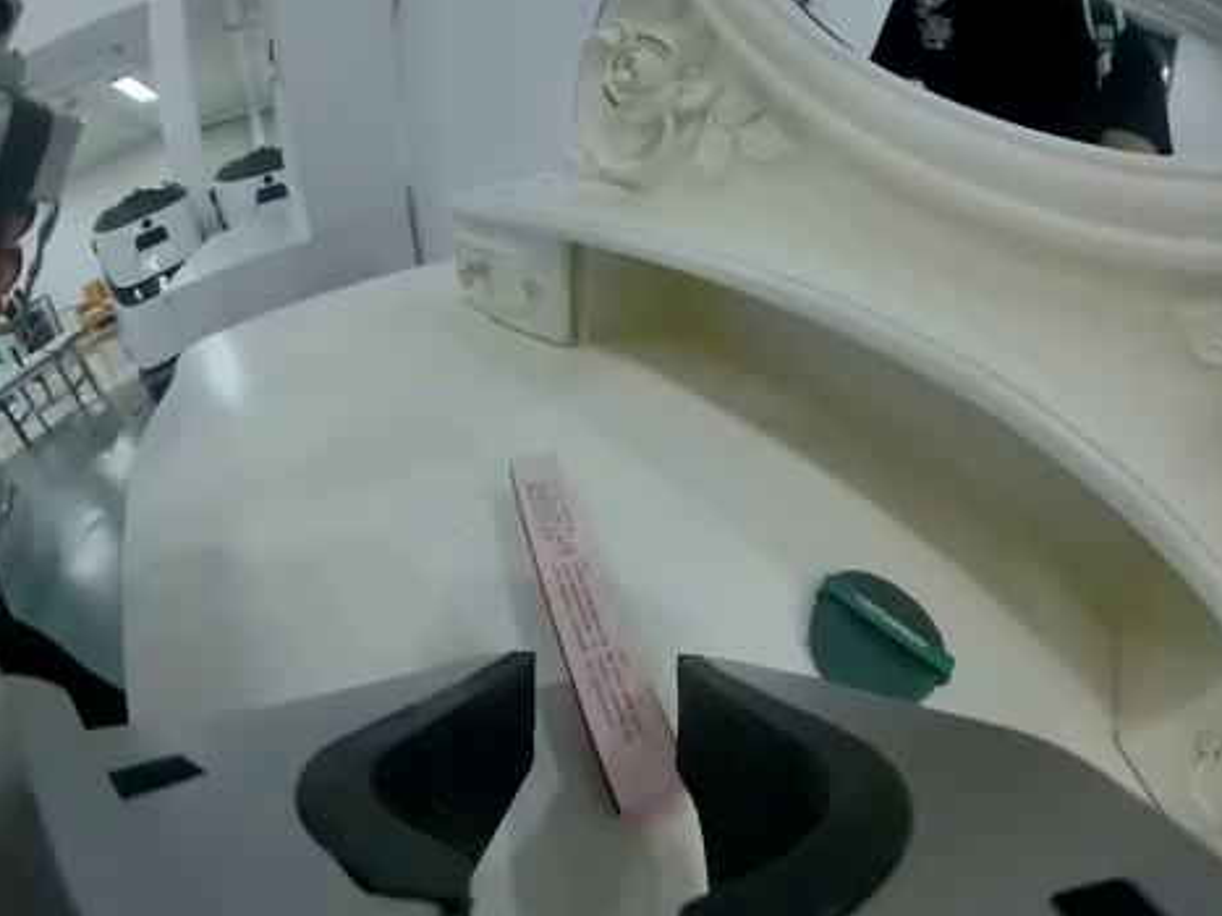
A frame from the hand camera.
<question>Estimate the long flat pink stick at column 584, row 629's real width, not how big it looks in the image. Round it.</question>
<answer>2 centimeters.</answer>
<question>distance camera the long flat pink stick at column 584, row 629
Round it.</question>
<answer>11 centimeters.</answer>
